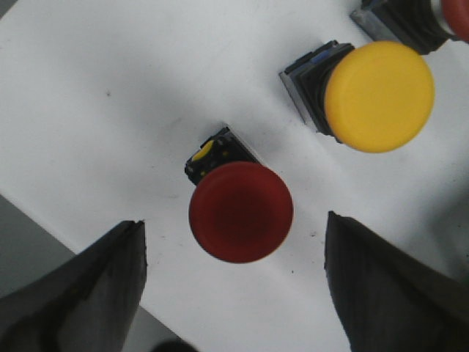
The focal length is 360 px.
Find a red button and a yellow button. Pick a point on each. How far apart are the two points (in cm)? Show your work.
Red button: at (242, 204), depth ≈ 12.8 cm
Yellow button: at (379, 91), depth ≈ 12.4 cm
Offset across the image ≈ 6.1 cm
Depth offset = 12.8 - 12.4 = 0.4 cm
Straight-line distance = √(offset across the image² + depth offset²) = √(6.1² + 0.4²) = 6.1 cm
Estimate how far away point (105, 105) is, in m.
0.190
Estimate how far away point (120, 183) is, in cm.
20.1
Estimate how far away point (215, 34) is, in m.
0.187
